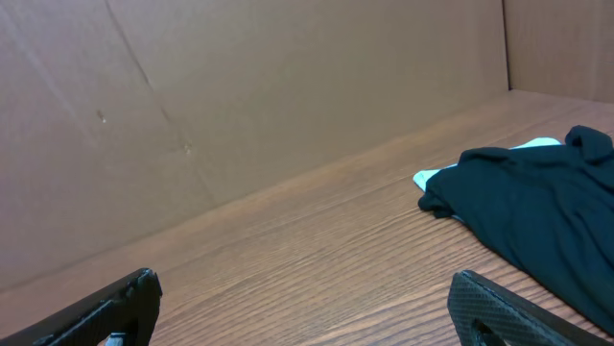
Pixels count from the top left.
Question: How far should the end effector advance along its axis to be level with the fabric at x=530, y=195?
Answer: About 197 mm.

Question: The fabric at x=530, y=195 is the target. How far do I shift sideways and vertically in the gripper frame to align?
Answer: Move 221 mm right and 76 mm down.

